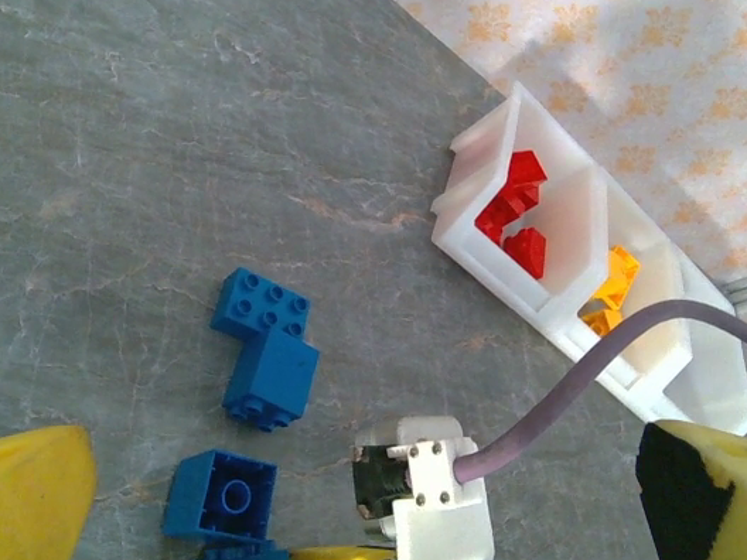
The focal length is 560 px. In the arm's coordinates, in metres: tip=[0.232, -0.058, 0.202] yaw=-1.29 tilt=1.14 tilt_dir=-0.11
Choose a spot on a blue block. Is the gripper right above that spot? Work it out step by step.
Blue block: pixel (222, 491)
Spot straight below the gripper: (65, 526)
Offset right in the picture: about 0.050 m
Offset up in the picture: about 0.014 m
Picture right, in the arm's axes = (cos(yaw), sin(yaw)) = (cos(-1.29), sin(-1.29)) = (0.277, -0.961)
Picture up, in the arm's axes = (-sin(yaw), cos(yaw)) = (0.961, 0.277)
Move = offset right * picture right + offset up * picture up = 0.050 * (0.277, -0.961) + 0.014 * (0.961, 0.277) = (0.027, -0.044) m
New position = tip + move = (0.232, -0.058) + (0.027, -0.044) = (0.259, -0.102) m
Length of the move = sqrt(0.027^2 + (-0.044)^2) = 0.052 m
Lined up (within 0.02 m)? 0.052 >= 0.02, so no
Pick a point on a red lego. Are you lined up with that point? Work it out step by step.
Red lego: pixel (527, 245)
Spot straight below the gripper: (65, 526)
Offset right in the picture: about 0.310 m
Offset up in the picture: about 0.231 m
Picture right, in the arm's axes = (cos(yaw), sin(yaw)) = (cos(-1.29), sin(-1.29)) = (0.277, -0.961)
Picture up, in the arm's axes = (-sin(yaw), cos(yaw)) = (0.961, 0.277)
Move = offset right * picture right + offset up * picture up = 0.310 * (0.277, -0.961) + 0.231 * (0.961, 0.277) = (0.308, -0.234) m
New position = tip + move = (0.232, -0.058) + (0.308, -0.234) = (0.540, -0.292) m
Length of the move = sqrt(0.308^2 + (-0.234)^2) = 0.387 m
Lined up (within 0.02 m)? 0.387 >= 0.02, so no
